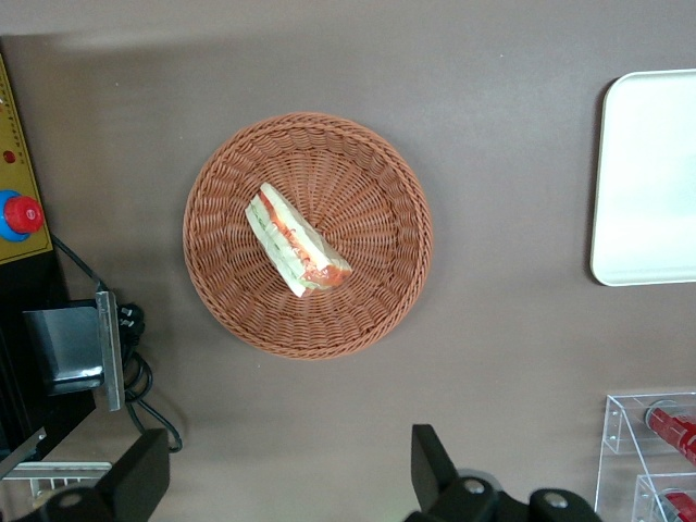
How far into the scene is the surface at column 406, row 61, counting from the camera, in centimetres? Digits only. 50.3
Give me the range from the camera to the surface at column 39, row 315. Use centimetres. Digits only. 49.8
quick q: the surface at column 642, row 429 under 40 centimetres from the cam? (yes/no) No
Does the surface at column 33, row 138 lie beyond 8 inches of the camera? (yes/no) Yes
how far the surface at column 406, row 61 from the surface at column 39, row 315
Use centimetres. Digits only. 53.1
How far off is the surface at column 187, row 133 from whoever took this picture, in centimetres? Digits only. 51.7
